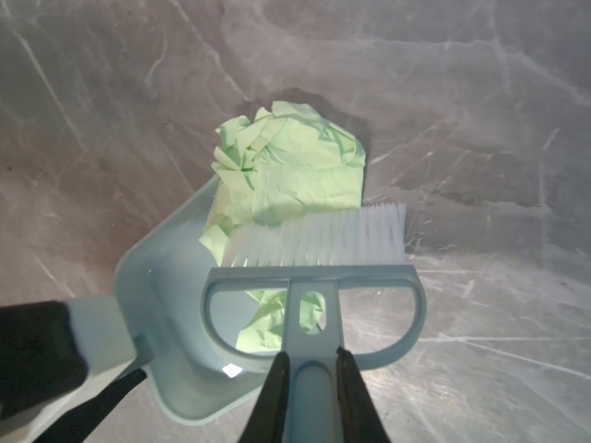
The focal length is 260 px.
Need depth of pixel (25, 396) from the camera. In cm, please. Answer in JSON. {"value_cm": 8.1}
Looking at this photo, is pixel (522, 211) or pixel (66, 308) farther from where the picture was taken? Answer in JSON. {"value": "pixel (522, 211)"}
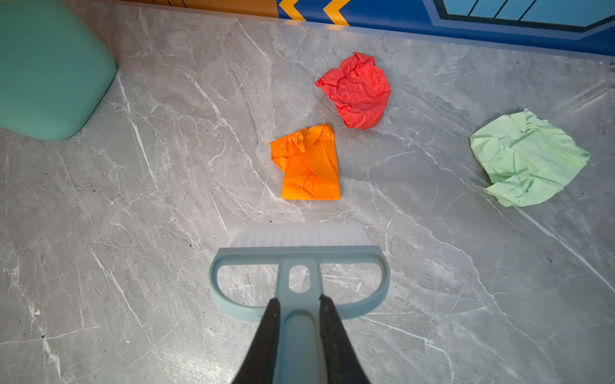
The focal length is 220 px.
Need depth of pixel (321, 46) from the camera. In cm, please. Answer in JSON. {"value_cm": 36.9}
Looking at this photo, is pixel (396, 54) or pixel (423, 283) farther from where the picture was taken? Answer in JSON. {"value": "pixel (396, 54)"}
